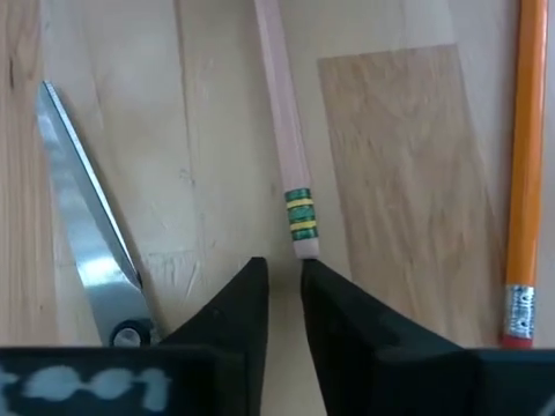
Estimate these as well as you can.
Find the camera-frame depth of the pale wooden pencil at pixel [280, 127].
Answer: 11.1 cm from the camera.
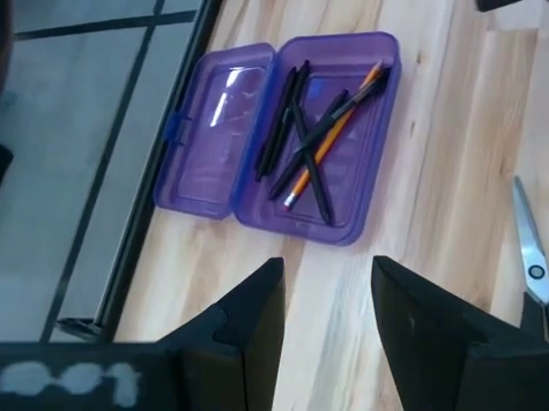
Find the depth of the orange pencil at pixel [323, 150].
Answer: 39.1 cm from the camera.
